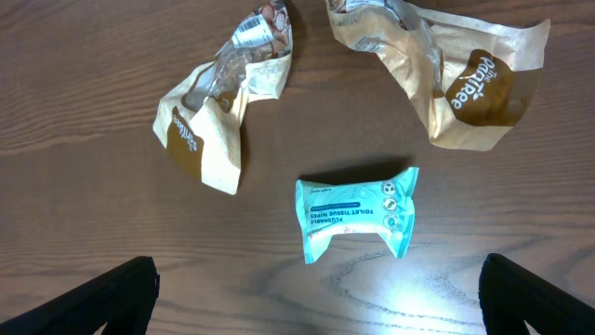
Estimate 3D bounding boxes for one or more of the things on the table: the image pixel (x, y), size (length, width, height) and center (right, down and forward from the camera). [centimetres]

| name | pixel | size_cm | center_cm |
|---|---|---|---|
| light blue wipes packet | [386, 208] | [12.0, 7.8, 4.9] | [5.9, 4.7, 30.0] |

